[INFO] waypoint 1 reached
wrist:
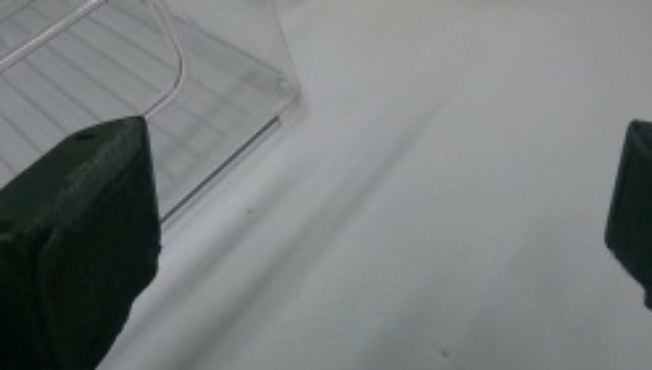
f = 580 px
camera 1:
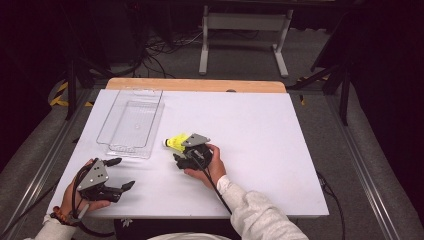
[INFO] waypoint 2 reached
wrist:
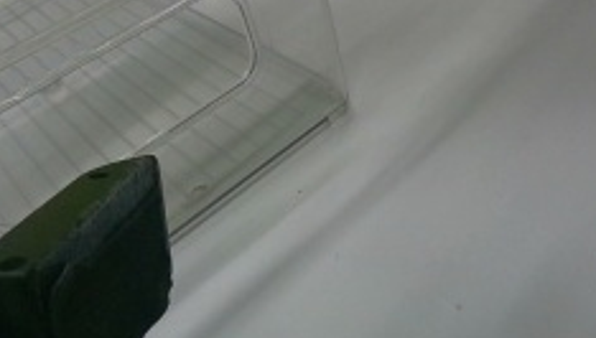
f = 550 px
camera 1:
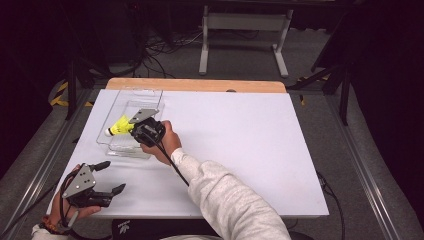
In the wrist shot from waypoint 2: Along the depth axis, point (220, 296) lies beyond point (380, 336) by 0.02 m.
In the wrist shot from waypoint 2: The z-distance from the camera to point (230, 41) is 0.26 m.
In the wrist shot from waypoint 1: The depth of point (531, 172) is 0.15 m.
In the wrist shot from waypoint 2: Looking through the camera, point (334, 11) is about 0.26 m away.
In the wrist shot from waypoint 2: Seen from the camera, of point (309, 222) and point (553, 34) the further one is point (553, 34).
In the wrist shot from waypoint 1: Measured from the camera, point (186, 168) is 0.18 m away.
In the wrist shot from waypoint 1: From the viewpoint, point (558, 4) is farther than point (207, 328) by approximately 0.04 m.
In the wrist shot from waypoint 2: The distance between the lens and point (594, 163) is 0.16 m.
